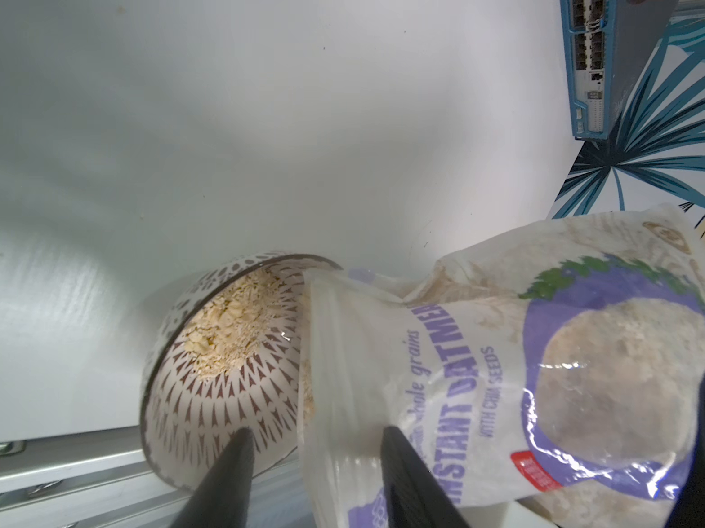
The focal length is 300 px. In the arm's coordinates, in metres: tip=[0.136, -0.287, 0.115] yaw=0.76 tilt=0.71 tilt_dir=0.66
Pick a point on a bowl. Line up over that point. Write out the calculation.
Bowl: at (195, 408)
Where the gripper would land: (193, 293)
Error right in the picture ≈ -0.019 m
Error up in the picture ≈ -0.046 m
Picture right, in the arm's axes = (cos(yaw), sin(yaw)) = (cos(0.76), sin(0.76)) = (0.725, 0.689)
Picture up, in the arm's axes = (-sin(yaw), cos(yaw)) = (-0.689, 0.725)
Move = error right × picture right + error up × picture up = -0.019 × (0.725, 0.689) + (-0.046) × (-0.689, 0.725) = (0.018, -0.046) m
New position = tip + move = (0.136, -0.287) + (0.018, -0.046) = (0.154, -0.333) m
Length of the move = √(0.018² + (-0.046)²) = 0.049 m
Lined up before moving (within 0.02 m)? 0.049 ≥ 0.02, so no
